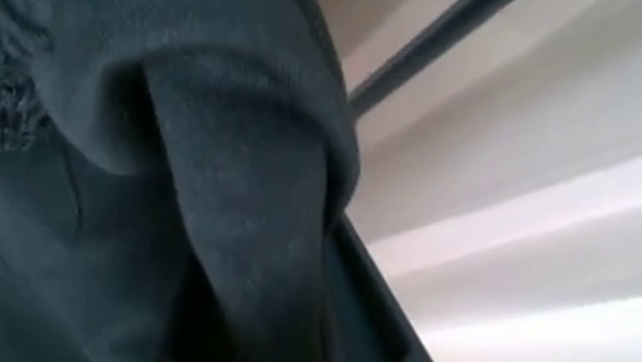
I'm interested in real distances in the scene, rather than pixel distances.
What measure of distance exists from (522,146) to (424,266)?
316 mm

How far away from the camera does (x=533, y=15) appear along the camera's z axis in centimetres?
58.3

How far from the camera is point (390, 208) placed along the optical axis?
34.15 inches

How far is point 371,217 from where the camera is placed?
2.987 ft

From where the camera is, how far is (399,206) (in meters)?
0.845

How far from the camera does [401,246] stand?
0.891 meters

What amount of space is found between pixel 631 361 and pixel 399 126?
0.382m

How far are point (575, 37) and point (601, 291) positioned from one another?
0.278m

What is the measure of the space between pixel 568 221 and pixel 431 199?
0.560ft

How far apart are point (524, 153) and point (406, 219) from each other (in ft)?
0.772

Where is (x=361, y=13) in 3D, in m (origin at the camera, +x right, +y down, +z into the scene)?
(0.039, -0.174, 0.635)

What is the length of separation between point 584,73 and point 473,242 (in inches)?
11.36

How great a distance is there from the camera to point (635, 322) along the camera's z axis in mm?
664

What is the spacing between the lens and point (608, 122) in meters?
0.559

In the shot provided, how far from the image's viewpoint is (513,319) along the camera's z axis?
0.787 meters

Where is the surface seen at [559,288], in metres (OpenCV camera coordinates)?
(0.266, 0.123, 0.712)

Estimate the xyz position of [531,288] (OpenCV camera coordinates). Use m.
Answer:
(0.248, 0.129, 0.745)

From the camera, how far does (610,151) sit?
571mm
